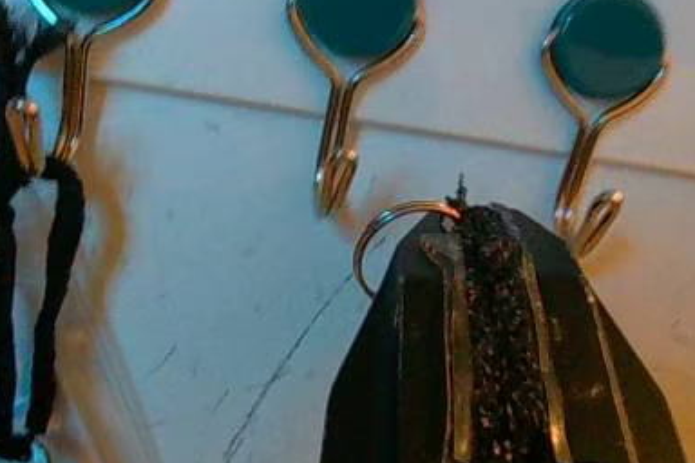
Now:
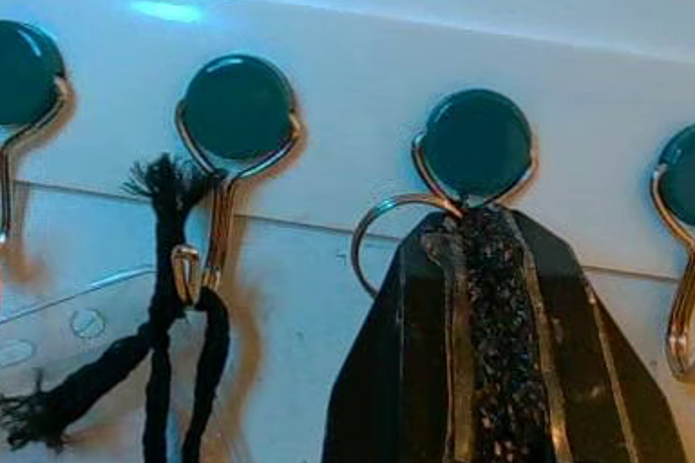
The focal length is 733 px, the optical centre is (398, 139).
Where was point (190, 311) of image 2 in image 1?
[36, 180]
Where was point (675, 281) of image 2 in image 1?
[564, 155]
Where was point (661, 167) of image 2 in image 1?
[552, 34]
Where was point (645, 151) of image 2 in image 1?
[537, 16]
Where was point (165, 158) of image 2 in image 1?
[4, 9]
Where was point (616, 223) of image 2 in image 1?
[504, 93]
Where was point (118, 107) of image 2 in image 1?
out of view
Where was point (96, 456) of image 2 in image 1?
out of view
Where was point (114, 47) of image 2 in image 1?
out of view
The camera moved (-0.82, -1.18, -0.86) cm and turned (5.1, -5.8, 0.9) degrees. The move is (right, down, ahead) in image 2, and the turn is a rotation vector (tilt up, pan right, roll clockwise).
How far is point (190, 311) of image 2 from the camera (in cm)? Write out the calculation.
Match in image 1: (36, 180)
Lens distortion: small
Without the rotation = (36, 180) rotated by (-5.1, 5.8, -0.9) degrees = (123, 248)
Parallax in x = 123 - 190 = -67 px
Pixels from centre = 123 - 398 = -275 px
Depth = (focal length * move right - pixels from centre * move ahead) / parallax = (733 * (-0.82) - (-275) * (-0.86)) / (-67) = (-601.06 - 236.5) / (-67) = -837.56 / (-67) = 12.5 cm
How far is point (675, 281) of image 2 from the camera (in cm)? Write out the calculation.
Match in image 1: (564, 155)
Lens distortion: small
Without the rotation = (564, 155) rotated by (-5.1, 5.8, -0.9) degrees = (646, 219)
Parallax in y = 219 - 281 = -62 px
Pixels from centre = 219 - 139 = 80 px
Depth = (focal length * move down - pixels from centre * move ahead) / parallax = (733 * (-1.18) - 80 * (-0.86)) / (-62) = (-864.94 - (-68.8)) / (-62) = -796.14 / (-62) = 12.8 cm
